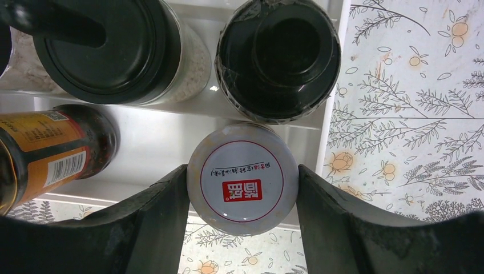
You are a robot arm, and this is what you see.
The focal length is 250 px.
do i go right to grab the black-lidded jar seen at column 278, row 58? Yes
Depth to the black-lidded jar seen at column 278, row 58, please. In centimetres, please. A rough figure will do. Number only. 8
What's the fingertip-to-target distance if the target is the white-lidded jar seen at column 242, row 172? In centimetres, please. A rough figure will do. Number only. 2
